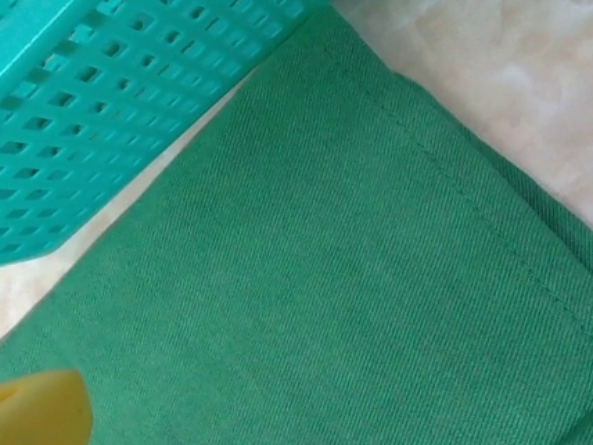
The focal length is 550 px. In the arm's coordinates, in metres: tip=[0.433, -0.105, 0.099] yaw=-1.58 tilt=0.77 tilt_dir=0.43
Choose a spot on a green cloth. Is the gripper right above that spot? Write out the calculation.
Green cloth: at (344, 316)
Going straight down, the gripper lands at: (456, 361)
Gap right in the picture ≈ -0.037 m
Gap up in the picture ≈ 0.015 m
Picture right, in the arm's axes = (cos(yaw), sin(yaw)) = (cos(-1.58), sin(-1.58)) = (-0.009, -1.000)
Picture up, in the arm's axes = (-sin(yaw), cos(yaw)) = (1.000, -0.009)
Move = gap right × picture right + gap up × picture up = -0.037 × (-0.009, -1.000) + 0.015 × (1.000, -0.009) = (0.015, 0.037) m
New position = tip + move = (0.433, -0.105) + (0.015, 0.037) = (0.448, -0.068) m
Distance to move = √(0.015² + 0.037²) = 0.040 m
Lined up (within 0.02 m)? 0.040 ≥ 0.02, so no
